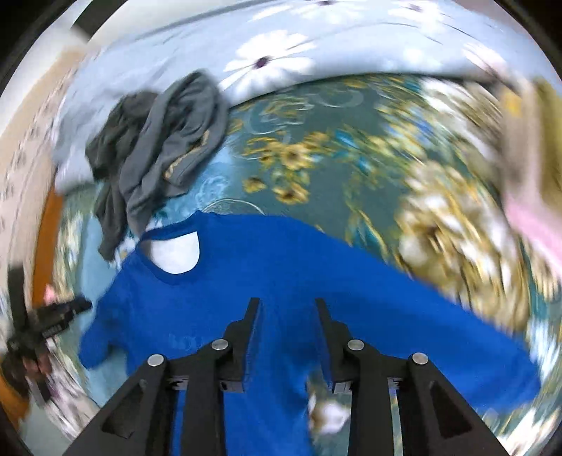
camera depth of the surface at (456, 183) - 7.3 inches
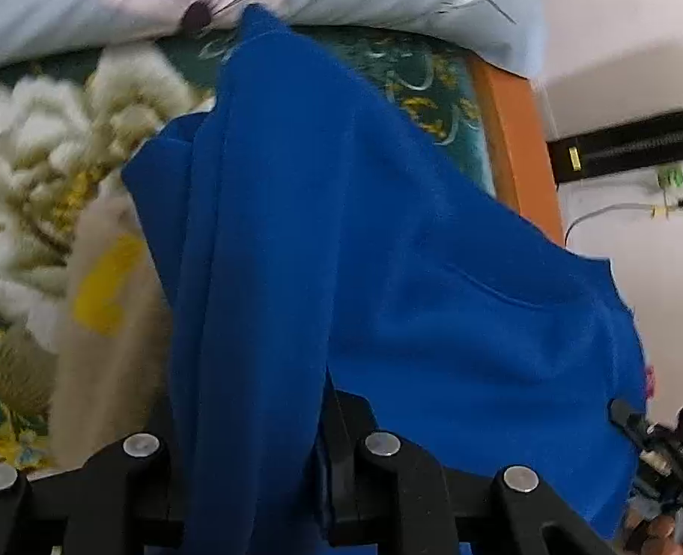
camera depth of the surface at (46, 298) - 9.3 inches
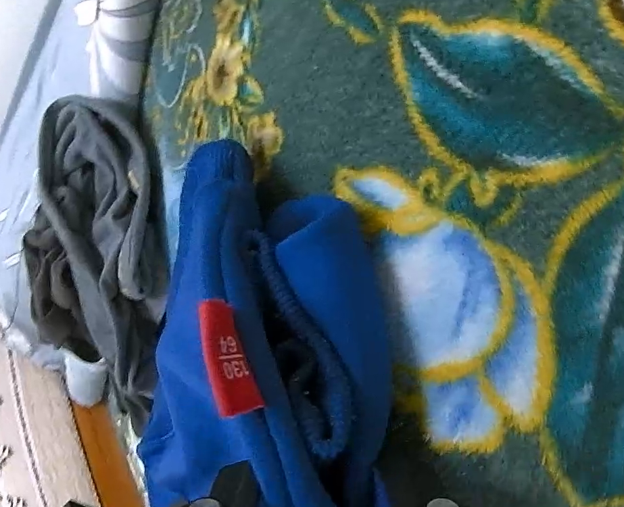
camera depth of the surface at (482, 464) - 3.3 inches
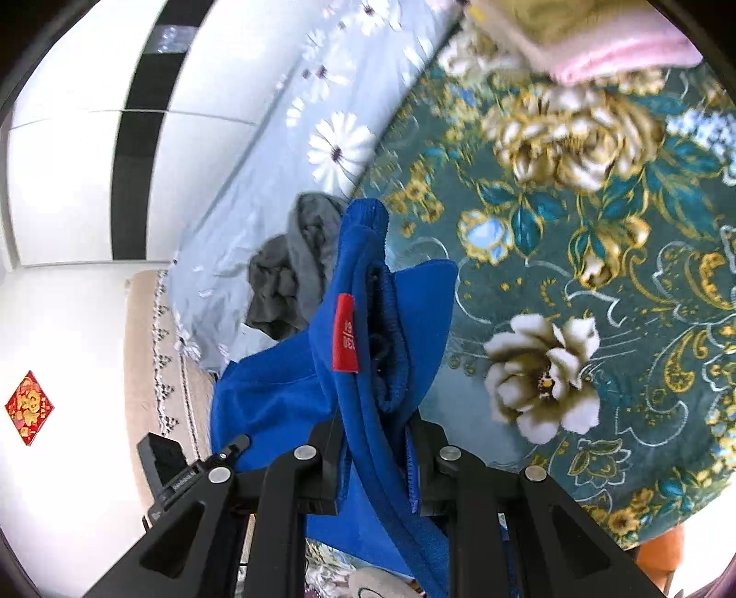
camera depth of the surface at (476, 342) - 14.0 inches
